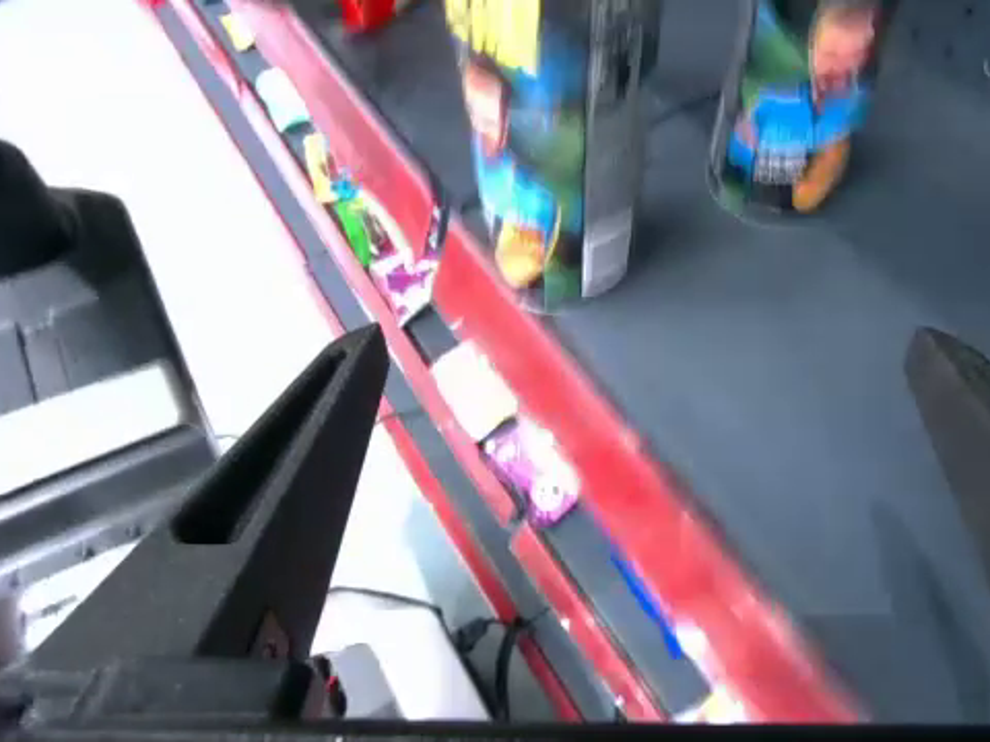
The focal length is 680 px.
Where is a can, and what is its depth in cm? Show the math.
Pixel: (793, 102)
Edges: (725, 83), (862, 119)
Apparent size = √((862 - 725)² + (119 - 83)²) = 142 px
Real size ≈ 5.8 cm
Distance = focal length · real size / apparent size = 680 · 5.8 / 142 = 27.8 cm
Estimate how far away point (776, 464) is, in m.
0.261
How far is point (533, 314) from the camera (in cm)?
29.7
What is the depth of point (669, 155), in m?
0.359
